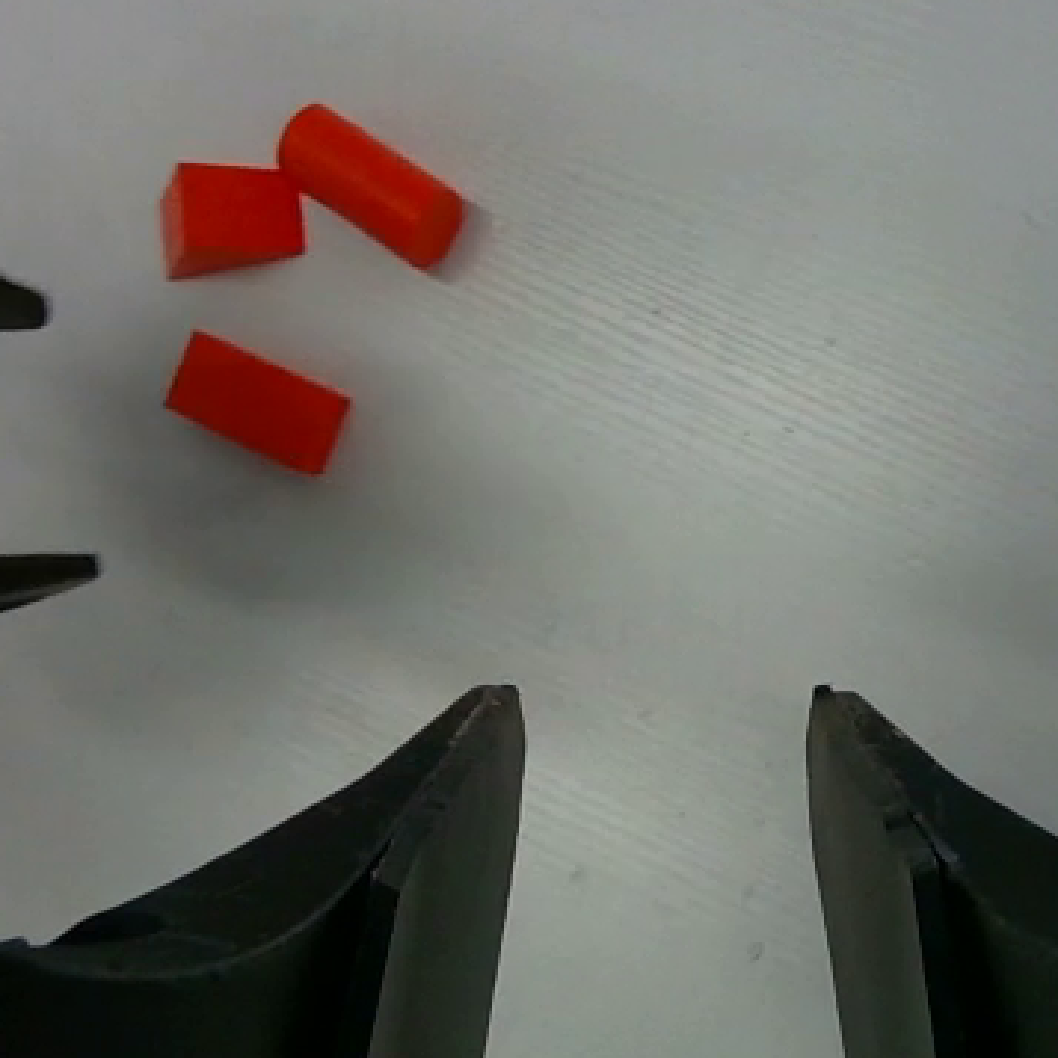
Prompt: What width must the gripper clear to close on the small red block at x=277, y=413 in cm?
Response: 2.4 cm.

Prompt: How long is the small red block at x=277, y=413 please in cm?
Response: 5.2 cm.

